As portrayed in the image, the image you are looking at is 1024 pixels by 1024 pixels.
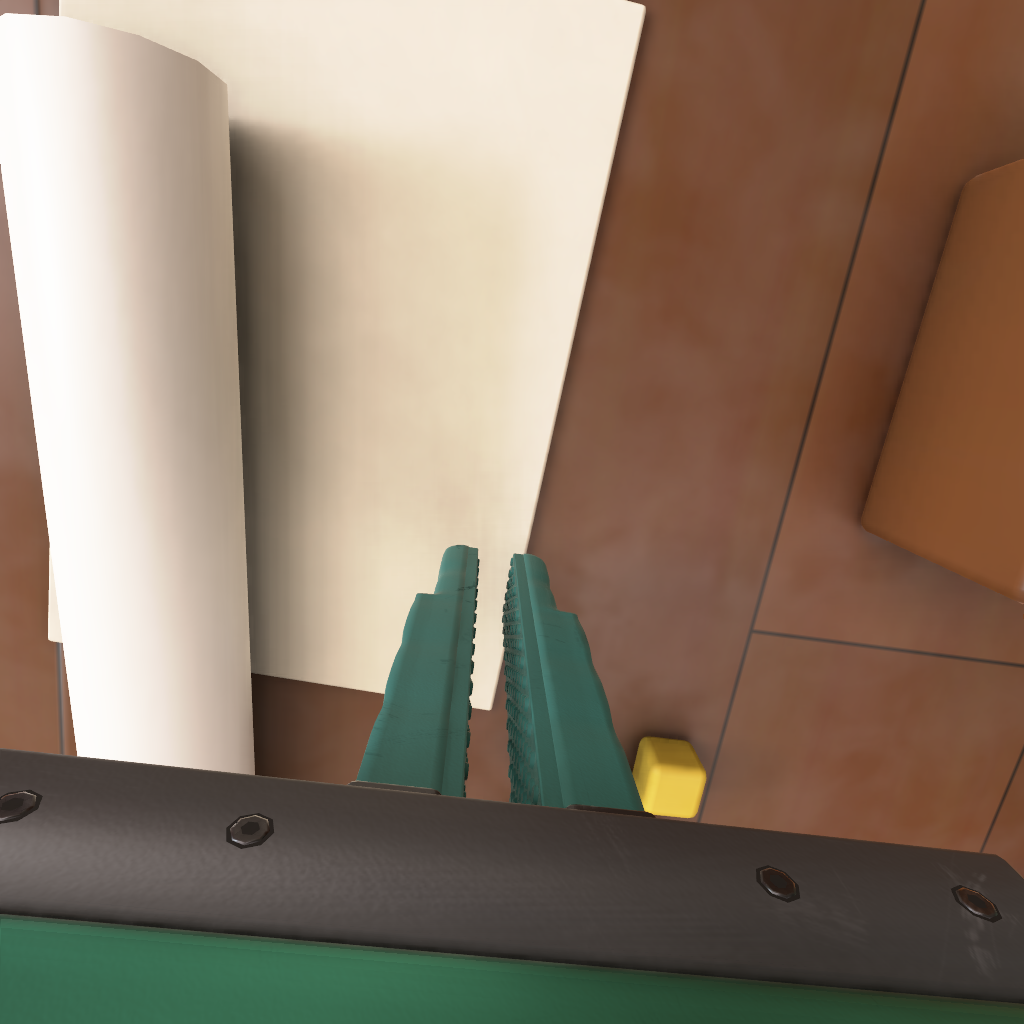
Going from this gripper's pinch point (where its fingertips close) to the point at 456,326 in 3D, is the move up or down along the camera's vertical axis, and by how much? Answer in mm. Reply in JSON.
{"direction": "up", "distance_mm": 90}

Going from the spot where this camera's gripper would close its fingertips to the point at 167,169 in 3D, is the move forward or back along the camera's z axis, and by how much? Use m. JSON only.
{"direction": "back", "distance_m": 0.050}

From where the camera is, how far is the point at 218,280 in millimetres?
176

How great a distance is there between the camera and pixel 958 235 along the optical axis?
209 millimetres

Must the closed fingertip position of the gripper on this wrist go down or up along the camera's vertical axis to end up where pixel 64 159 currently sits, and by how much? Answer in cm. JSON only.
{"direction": "up", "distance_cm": 11.0}

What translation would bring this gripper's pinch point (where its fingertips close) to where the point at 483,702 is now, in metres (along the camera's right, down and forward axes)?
(-0.005, 0.056, 0.048)

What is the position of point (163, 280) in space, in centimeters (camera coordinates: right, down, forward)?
(-9.3, -6.2, 16.2)

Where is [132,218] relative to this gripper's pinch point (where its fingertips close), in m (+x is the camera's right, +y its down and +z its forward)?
(-0.090, -0.099, -0.052)

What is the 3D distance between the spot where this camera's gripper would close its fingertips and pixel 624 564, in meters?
0.07

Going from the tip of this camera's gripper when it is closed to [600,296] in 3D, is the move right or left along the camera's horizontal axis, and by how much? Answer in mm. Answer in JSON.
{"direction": "right", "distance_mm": 39}

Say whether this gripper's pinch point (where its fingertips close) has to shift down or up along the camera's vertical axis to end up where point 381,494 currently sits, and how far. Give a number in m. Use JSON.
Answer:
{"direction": "up", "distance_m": 0.031}

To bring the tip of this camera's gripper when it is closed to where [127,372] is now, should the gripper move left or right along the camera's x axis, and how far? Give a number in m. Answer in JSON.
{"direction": "left", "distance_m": 0.096}

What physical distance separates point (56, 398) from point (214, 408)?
38mm

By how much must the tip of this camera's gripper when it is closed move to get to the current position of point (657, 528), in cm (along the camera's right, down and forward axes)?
(6.5, -1.8, 3.4)

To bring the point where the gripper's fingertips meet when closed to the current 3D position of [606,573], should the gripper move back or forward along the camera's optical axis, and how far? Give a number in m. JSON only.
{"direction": "forward", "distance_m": 0.038}

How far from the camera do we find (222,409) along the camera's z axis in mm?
185

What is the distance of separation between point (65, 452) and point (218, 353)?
49 millimetres

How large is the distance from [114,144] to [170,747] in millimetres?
174

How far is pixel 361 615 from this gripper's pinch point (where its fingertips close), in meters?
0.07

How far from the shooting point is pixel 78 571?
176 mm
